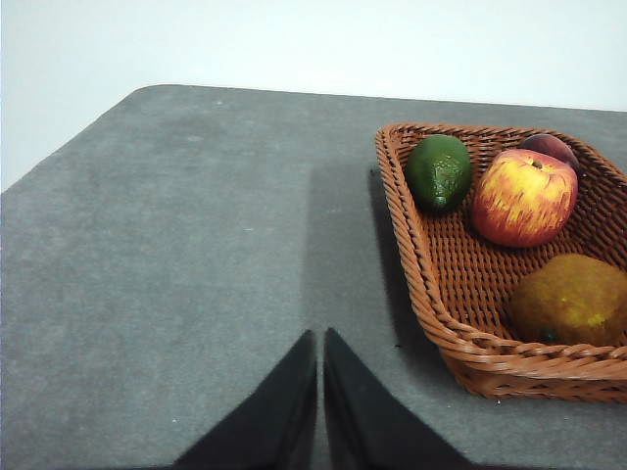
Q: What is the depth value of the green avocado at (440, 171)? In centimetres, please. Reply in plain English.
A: From the lens, the green avocado at (440, 171) is about 35.7 centimetres away.
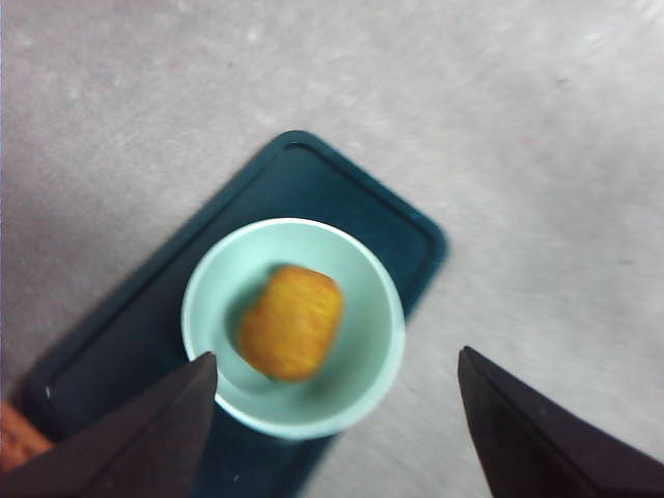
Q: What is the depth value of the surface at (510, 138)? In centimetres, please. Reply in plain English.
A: From the lens, the surface at (510, 138) is about 44.0 centimetres away.
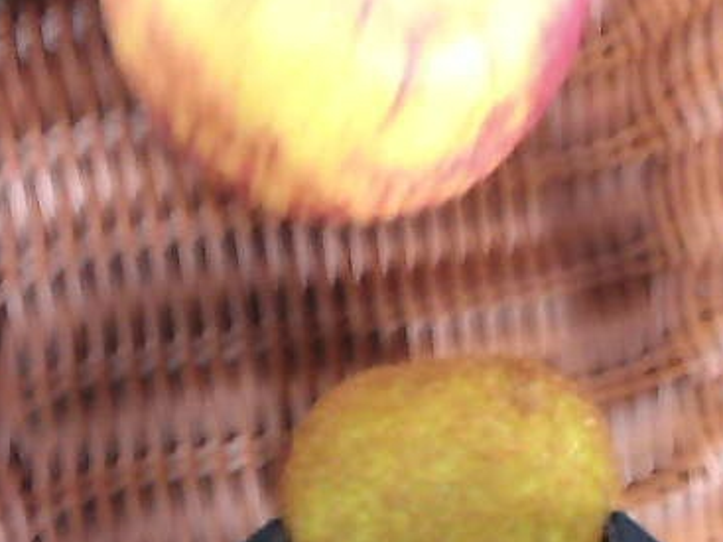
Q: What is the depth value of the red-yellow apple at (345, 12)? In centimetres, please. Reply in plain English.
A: From the lens, the red-yellow apple at (345, 12) is about 11.4 centimetres away.
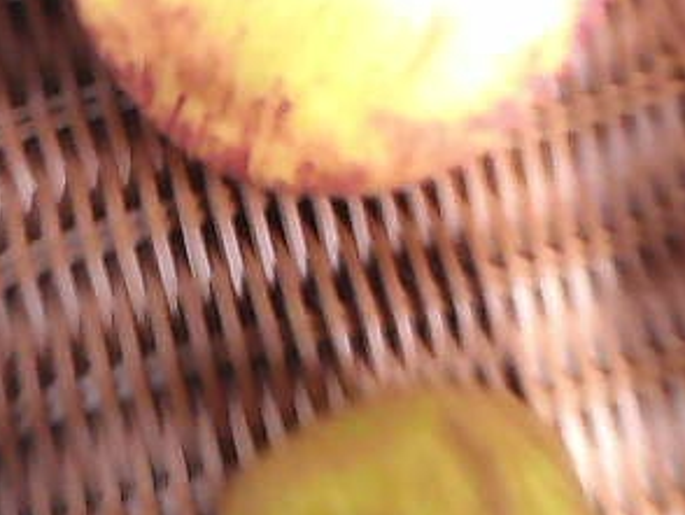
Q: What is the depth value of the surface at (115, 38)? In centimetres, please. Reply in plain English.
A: From the lens, the surface at (115, 38) is about 13.2 centimetres away.
